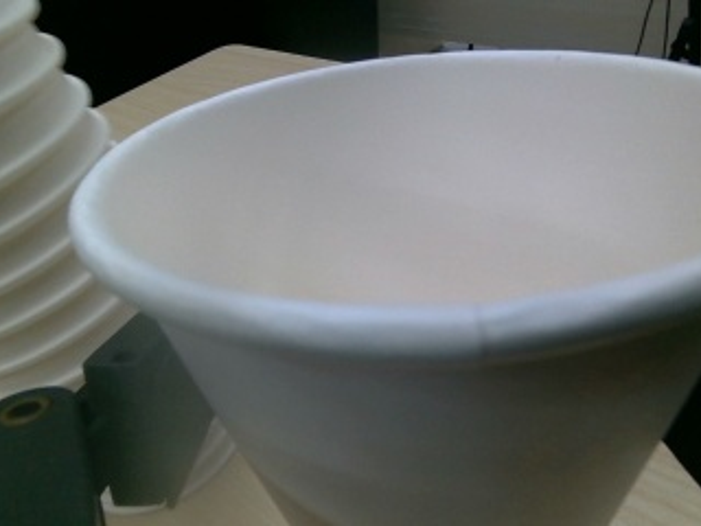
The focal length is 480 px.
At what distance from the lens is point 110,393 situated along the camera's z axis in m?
0.063

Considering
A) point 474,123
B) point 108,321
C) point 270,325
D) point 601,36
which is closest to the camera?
point 270,325

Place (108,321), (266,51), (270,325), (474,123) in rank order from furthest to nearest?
(266,51), (108,321), (474,123), (270,325)

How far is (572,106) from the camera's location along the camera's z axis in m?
0.083

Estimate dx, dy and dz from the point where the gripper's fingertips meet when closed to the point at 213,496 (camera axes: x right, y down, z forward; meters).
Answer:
(-0.073, 0.094, 0.096)

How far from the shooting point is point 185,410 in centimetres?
7.2

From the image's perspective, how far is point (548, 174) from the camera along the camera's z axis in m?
0.089

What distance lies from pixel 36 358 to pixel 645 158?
0.163 meters

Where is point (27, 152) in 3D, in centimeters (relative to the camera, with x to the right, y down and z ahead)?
(-8.2, -2.8, 12.4)

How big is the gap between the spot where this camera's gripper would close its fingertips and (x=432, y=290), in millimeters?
6

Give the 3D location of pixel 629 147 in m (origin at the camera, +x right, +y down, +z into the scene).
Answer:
(0.047, -0.019, 0.078)

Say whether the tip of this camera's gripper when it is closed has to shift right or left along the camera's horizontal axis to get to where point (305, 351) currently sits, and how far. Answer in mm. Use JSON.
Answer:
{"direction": "left", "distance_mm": 19}

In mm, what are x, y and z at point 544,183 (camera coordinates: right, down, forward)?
(37, -15, 90)

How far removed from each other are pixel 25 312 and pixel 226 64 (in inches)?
20.20

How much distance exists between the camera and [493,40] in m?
1.573

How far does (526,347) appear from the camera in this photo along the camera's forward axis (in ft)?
0.115

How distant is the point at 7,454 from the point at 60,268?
0.097 m

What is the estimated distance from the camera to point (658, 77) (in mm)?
72

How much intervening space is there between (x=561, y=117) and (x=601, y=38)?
1.620m

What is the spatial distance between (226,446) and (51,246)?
123 millimetres

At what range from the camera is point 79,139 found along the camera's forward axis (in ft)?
0.461

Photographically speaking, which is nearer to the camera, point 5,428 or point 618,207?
point 5,428

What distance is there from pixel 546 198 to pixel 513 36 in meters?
1.685

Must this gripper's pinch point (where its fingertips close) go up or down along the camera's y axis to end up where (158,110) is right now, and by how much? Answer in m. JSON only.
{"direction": "up", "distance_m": 0.166}

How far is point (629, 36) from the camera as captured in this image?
52.77 inches

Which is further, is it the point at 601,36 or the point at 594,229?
the point at 601,36

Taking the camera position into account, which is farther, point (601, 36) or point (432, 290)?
point (601, 36)
